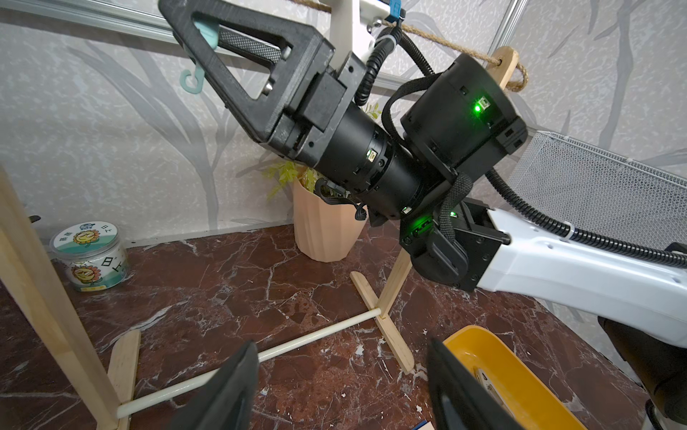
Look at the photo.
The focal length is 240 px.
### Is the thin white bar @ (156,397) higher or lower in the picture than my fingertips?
lower

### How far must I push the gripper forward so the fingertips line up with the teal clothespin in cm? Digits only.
10.7

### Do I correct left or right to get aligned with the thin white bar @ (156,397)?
left

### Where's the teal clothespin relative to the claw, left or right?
left

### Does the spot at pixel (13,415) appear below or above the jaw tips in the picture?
below

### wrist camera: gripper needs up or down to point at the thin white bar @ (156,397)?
down

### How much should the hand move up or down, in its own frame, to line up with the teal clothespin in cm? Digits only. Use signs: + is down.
-11.5

